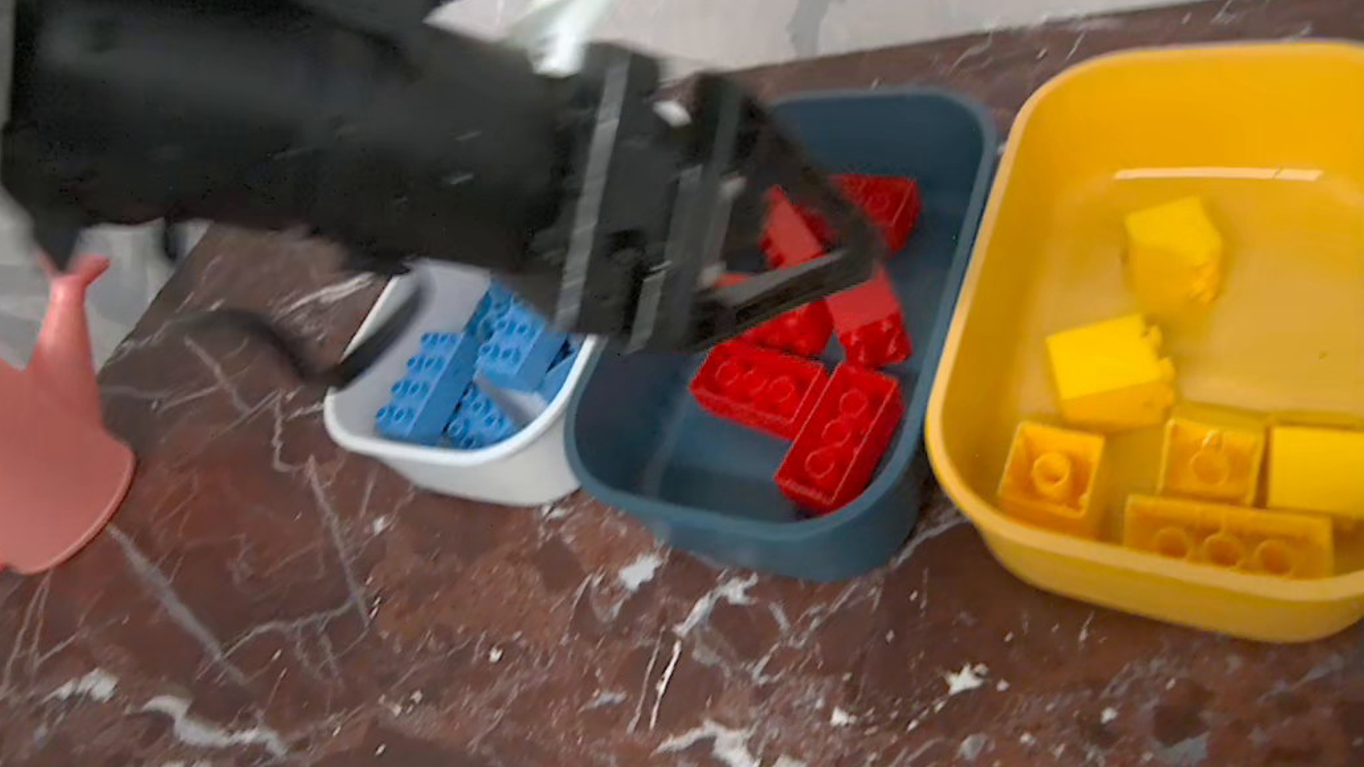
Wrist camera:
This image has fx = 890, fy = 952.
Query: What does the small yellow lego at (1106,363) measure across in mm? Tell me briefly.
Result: I'd estimate 45 mm.
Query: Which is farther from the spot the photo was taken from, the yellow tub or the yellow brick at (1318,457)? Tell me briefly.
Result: The yellow tub is further away.
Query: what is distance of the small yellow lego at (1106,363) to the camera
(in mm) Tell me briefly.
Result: About 367 mm.
